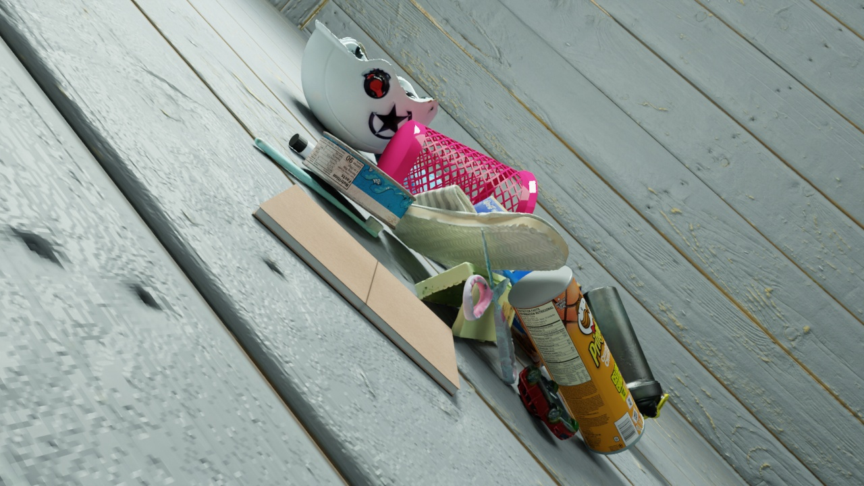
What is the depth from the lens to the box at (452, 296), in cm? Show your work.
Edges: (433, 276), (495, 342)
Real span parallel to the image plane ≈ 10.5 cm
Span in the image = √((495 − 433)² + (342 − 276)²) = 91 px
Focal length ≈ 620 px
Distance from the camera = focal length × real span / span in the image = 620 × 10.5 / 91 = 71.5 cm
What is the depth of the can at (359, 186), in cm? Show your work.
Edges: (314, 148), (405, 213)
Real span parallel to the image plane ≈ 12.8 cm
Span in the image = √((405 − 314)² + (213 − 148)²) = 112 px
Distance from the camera = focal length × real span / span in the image = 620 × 12.8 / 112 = 70.9 cm
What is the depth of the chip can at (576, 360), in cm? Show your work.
Edges: (532, 271), (626, 449)
Real span parallel to the image plane ≈ 22.7 cm
Span in the image = √((626 − 532)² + (449 − 271)²) = 201 px
Distance from the camera = focal length × real span / span in the image = 620 × 22.7 / 201 = 70.0 cm
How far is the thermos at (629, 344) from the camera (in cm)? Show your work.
Edges: (597, 287), (659, 415)
Real span parallel to the image plane ≈ 23.4 cm
Span in the image = √((659 − 597)² + (415 − 287)²) = 142 px
Distance from the camera = focal length × real span / span in the image = 620 × 23.4 / 142 = 102.2 cm
